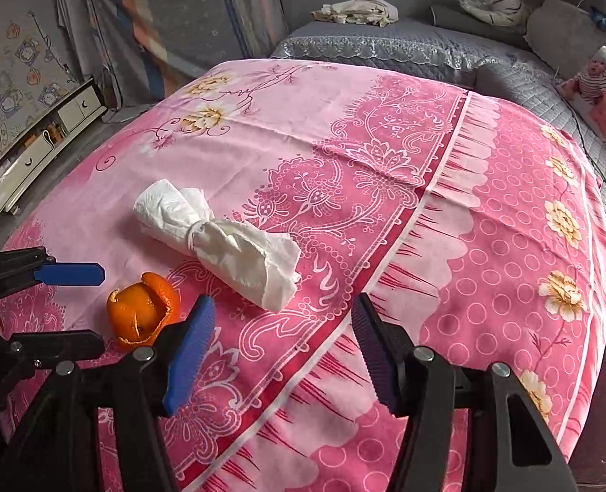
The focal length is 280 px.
- larger camera distance the surface at (476, 22) or the surface at (93, 111): The surface at (93, 111).
- the surface at (415, 176) rearward offset from the surface at (292, 323): 2.2 inches.
- depth of the surface at (398, 125): 11.2 inches.
